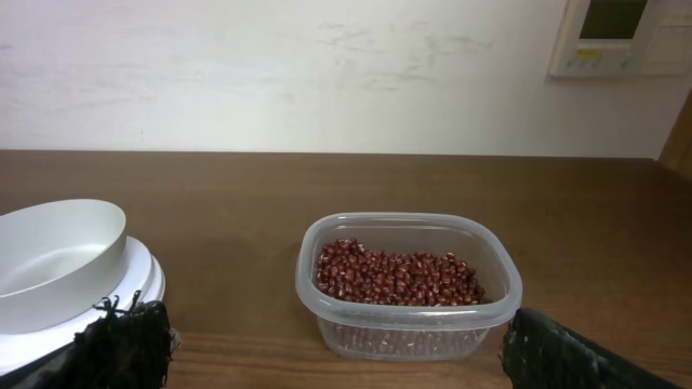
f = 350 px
Based on the image, should the gripper go right or left to steer clear of the container at column 385, row 333?
left
To bring the bowl at column 63, row 237 to the container at column 385, row 333, should the robot move it toward the left or the right side of the image?
right
Which vertical direction in the image should the gripper move in to avoid contact with the container at column 385, row 333?
up
